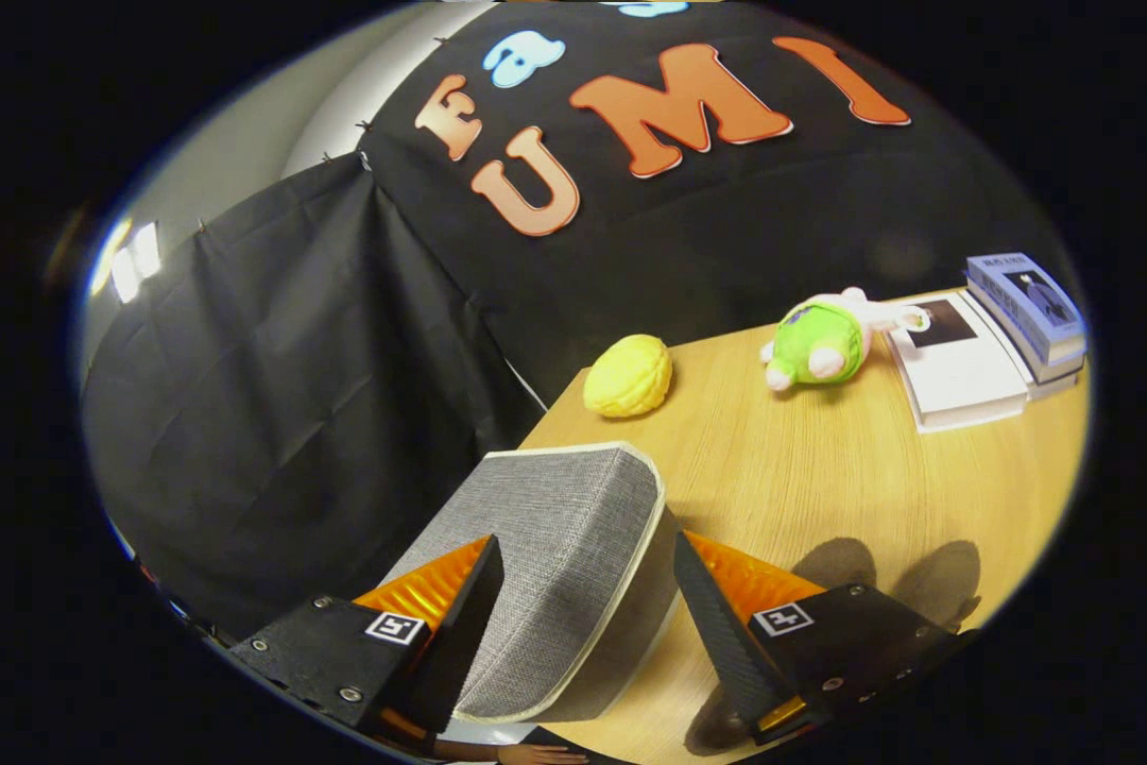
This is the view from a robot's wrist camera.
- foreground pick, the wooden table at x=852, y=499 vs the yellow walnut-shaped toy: the wooden table
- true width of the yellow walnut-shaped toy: 148 mm
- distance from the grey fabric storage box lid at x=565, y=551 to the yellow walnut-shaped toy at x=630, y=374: 408 mm
